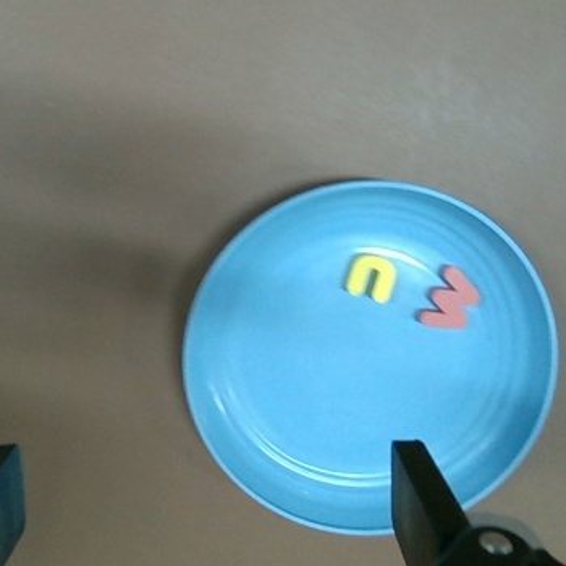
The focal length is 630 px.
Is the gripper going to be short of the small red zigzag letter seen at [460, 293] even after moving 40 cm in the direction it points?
no
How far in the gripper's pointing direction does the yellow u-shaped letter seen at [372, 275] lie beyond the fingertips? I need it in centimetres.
17.8 cm
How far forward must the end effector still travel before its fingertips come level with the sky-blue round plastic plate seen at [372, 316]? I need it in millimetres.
182 mm
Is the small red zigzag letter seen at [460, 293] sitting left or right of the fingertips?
right
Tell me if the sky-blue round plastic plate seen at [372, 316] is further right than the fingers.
yes
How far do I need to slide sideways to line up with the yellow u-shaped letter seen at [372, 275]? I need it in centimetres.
8.0 cm to the right
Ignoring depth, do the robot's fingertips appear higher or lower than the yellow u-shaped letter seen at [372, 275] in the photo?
lower
